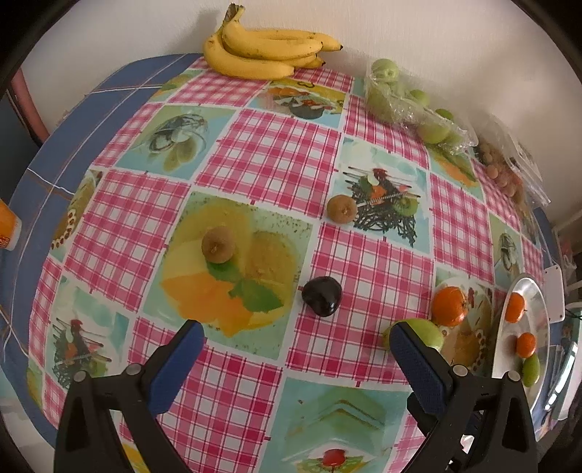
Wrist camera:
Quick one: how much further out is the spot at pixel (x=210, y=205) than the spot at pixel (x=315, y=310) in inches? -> 1.0
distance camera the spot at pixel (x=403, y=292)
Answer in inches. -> 7.1
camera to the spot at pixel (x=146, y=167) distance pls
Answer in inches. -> 7.2
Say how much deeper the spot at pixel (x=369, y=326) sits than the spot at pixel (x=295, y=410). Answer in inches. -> 1.2
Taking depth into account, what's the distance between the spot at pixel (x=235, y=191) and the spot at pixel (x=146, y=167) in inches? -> 4.3
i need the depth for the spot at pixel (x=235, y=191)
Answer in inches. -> 7.4
